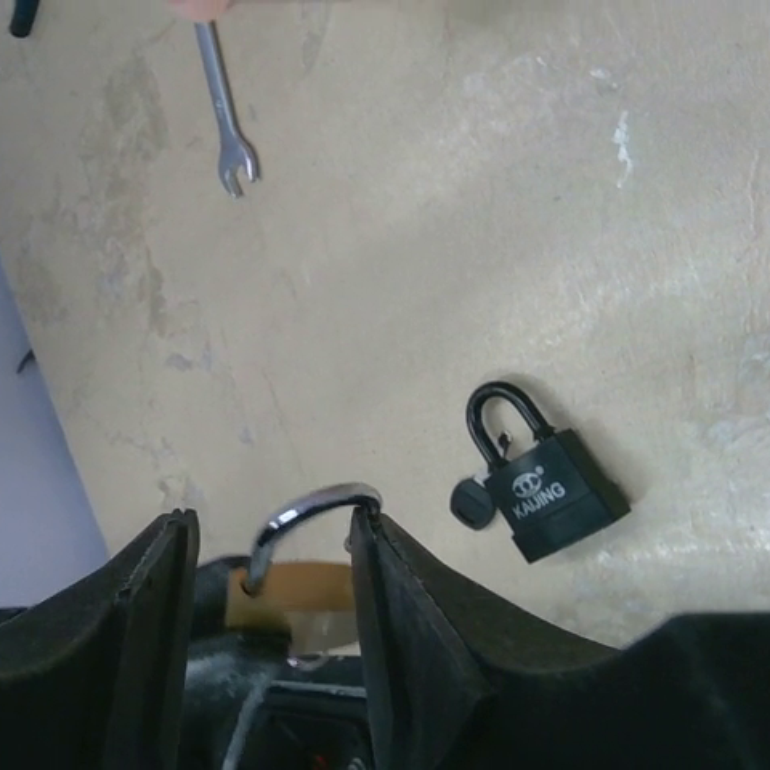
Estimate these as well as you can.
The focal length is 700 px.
If I want a cropped picture showing the wrench at 235,151 without the black padlock at 557,498, should I cut from the right or left side?
[a] left
[b] right
Answer: [b] right
Suppose the picture is rotated 270 degrees clockwise. Is the black padlock at 557,498 then in the top or bottom half?
[a] top
[b] bottom
Answer: [a] top
If your eyes travel down the frame, which of the wrench at 235,151 or the black padlock at 557,498 is the final one they meet?
[a] the wrench
[b] the black padlock
Answer: [b] the black padlock
Swinging the camera to the left, is the wrench at 235,151 lost from view earlier or later than the middle of the current shot?
[a] earlier
[b] later
Answer: [b] later
